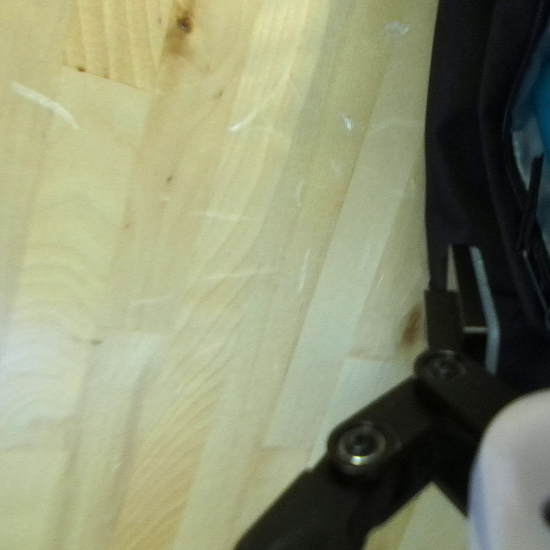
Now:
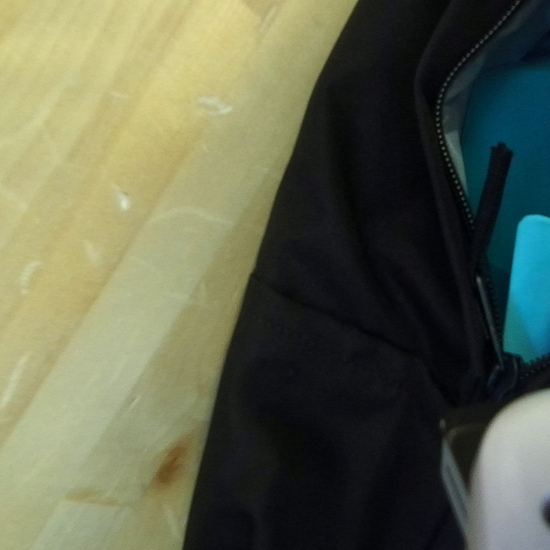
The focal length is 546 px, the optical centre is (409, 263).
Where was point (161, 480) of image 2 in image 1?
[407, 338]
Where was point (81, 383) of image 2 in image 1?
[344, 268]
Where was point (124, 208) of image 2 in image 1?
[349, 128]
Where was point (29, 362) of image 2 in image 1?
[310, 256]
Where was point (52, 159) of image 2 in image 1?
[298, 101]
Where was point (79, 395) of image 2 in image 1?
[345, 277]
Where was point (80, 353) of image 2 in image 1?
[340, 245]
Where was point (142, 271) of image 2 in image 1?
[369, 177]
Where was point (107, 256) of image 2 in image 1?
[344, 169]
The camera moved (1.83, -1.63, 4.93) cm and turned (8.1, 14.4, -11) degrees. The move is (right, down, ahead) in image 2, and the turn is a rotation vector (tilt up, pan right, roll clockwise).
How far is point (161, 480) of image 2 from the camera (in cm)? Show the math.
Same point in image 1: (407, 338)
Lens distortion: small
Without the rotation = (407, 338) rotated by (-8.1, -14.4, 11) degrees = (242, 407)
Parallax in x = 242 - 161 = 81 px
Pixels from centre = 242 - 409 = -167 px
Depth = (focal length × move right - pixels from centre × move ahead) / parallax = (546 × 1.83 - (-167) × 4.93) / 81 = (999.18 - (-823.31)) / 81 = 1822.49 / 81 = 22.5 cm
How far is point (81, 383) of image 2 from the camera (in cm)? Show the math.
Same point in image 1: (344, 268)
Lens distortion: small
Without the rotation = (344, 268) rotated by (-8.1, -14.4, 11) degrees = (189, 321)
Parallax in x = 189 - 81 = 108 px
Pixels from centre = 189 - 409 = -220 px
Depth = (focal length × move right - pixels from centre × move ahead) / parallax = (546 × 1.83 - (-220) × 4.93) / 108 = (999.18 - (-1084.6)) / 108 = 2083.78 / 108 = 19.3 cm
